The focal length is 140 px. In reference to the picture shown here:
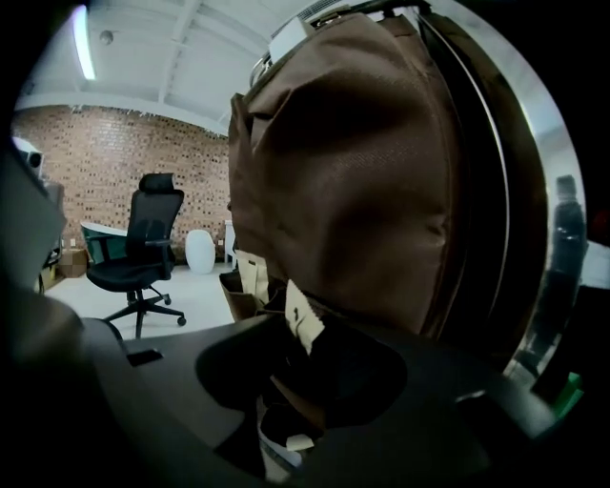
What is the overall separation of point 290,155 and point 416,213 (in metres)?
0.070

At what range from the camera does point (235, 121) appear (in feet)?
0.356

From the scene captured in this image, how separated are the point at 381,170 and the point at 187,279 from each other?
2282 mm

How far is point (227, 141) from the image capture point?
2.158 m

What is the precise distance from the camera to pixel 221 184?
229.0cm

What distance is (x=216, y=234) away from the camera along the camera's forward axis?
7.850 feet

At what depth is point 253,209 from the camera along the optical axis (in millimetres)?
139

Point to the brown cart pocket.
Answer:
(342, 172)

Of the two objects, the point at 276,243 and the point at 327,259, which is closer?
the point at 327,259

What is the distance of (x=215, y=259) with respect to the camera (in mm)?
2443

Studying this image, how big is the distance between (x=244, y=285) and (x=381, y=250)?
15.9 cm

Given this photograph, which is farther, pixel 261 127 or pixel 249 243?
pixel 249 243

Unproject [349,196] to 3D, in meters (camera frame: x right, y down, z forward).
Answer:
(0.020, -0.021, 0.062)

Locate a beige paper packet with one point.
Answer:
[301,317]

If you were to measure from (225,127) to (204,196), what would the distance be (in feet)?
4.416

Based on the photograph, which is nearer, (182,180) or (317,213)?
(317,213)

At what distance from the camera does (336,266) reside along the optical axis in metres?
0.093

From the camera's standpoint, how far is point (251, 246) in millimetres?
158

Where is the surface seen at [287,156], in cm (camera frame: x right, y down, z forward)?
(-1.0, -4.9, 7.4)
